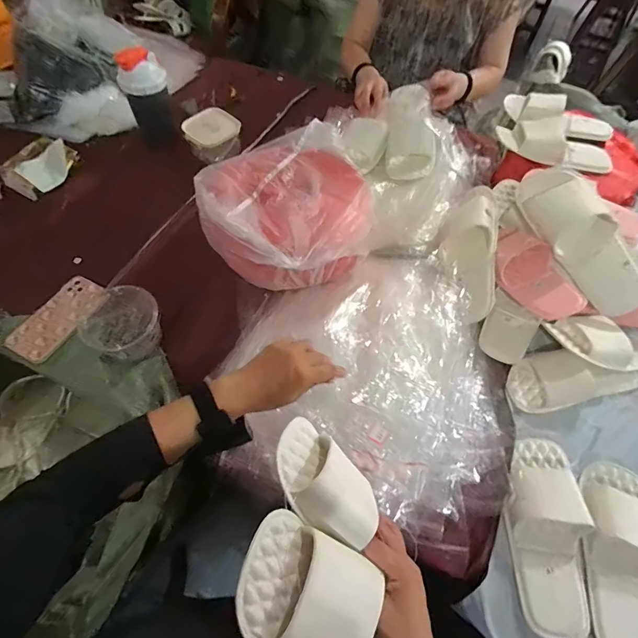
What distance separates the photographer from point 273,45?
183.4 cm

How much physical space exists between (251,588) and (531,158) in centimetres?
82.5

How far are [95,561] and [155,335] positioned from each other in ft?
1.034

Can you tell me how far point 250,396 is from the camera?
0.434 metres

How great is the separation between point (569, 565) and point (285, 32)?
7.115 ft

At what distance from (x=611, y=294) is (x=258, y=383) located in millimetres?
587

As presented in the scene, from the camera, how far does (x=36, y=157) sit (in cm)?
76.0

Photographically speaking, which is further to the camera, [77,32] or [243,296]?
[77,32]

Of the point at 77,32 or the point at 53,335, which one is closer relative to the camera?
the point at 53,335

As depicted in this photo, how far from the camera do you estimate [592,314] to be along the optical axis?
64.5 centimetres

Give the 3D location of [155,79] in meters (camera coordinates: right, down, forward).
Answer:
(-0.315, -0.461, 0.741)

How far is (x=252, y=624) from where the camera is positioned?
0.292 meters

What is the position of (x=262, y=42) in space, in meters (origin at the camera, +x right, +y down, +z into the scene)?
(-0.264, -1.298, 1.806)

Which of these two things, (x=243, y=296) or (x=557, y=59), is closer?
(x=243, y=296)

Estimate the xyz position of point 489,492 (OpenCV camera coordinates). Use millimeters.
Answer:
(242, 247, 546)

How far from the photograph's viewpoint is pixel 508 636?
470 mm

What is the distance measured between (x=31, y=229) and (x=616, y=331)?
3.677ft

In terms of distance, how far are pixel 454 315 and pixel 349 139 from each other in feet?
1.579

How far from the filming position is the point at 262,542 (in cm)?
31.2

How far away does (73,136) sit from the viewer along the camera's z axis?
904mm

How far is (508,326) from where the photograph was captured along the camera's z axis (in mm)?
671

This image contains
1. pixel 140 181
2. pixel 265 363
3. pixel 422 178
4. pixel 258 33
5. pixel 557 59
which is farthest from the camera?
pixel 258 33

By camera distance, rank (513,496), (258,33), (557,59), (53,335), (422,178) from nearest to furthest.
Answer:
(513,496) → (53,335) → (422,178) → (557,59) → (258,33)
